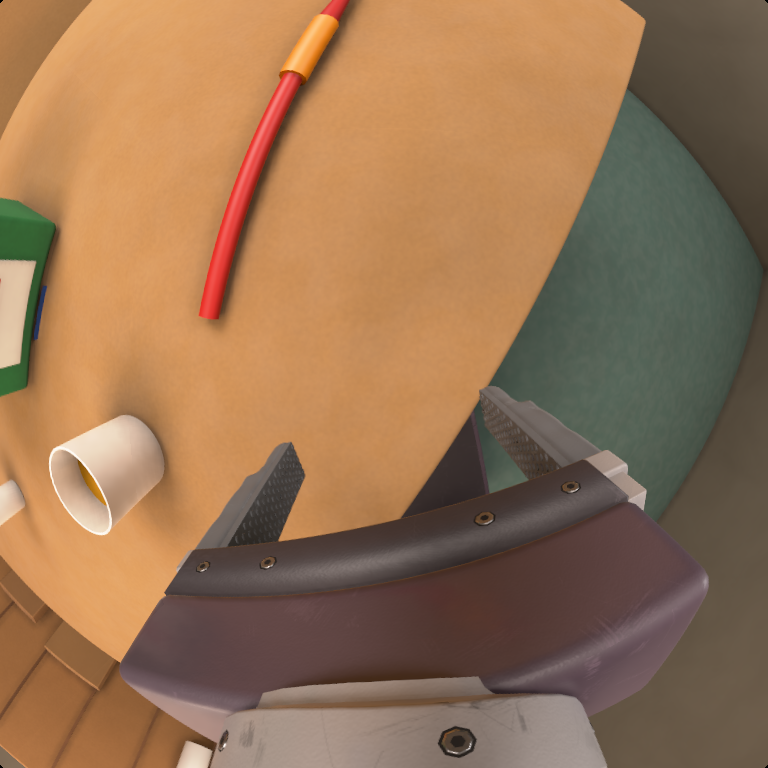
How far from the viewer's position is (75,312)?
234 mm

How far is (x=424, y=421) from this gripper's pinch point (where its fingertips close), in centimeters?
8.7

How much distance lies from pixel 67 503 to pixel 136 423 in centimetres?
11.2

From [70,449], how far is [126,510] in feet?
0.243

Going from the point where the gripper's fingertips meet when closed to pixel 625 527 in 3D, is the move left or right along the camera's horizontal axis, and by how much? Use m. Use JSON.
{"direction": "right", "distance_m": 0.040}

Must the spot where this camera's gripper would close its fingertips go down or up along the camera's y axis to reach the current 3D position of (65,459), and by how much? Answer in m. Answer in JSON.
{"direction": "down", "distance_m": 0.041}

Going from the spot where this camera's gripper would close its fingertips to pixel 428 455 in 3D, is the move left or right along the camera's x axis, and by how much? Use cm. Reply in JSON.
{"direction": "right", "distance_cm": 3.5}

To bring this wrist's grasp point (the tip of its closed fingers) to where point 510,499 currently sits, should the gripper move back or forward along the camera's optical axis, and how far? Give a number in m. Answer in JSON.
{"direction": "back", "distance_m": 0.118}

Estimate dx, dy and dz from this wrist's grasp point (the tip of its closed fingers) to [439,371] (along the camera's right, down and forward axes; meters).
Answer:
(0.041, -0.039, 0.072)

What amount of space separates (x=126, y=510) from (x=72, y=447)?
0.074 m

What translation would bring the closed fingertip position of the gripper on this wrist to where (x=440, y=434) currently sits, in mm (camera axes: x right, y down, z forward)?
(45, 13, 84)

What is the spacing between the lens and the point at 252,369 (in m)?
0.253

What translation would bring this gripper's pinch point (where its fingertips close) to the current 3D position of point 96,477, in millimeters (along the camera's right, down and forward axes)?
(-225, 43, -8)

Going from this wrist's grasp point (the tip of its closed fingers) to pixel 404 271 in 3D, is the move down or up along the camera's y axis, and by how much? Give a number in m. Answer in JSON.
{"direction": "up", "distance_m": 0.115}

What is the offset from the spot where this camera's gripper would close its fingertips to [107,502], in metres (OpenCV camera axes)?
(-0.220, 0.064, -0.005)

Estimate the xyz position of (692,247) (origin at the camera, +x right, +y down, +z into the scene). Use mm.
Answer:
(1348, -597, 876)

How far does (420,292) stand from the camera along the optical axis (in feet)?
0.789

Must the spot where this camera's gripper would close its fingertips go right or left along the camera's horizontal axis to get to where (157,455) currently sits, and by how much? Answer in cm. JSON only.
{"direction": "left", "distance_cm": 22.3}

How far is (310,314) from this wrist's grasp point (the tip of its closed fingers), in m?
0.118

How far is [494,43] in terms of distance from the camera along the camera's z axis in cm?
17.8
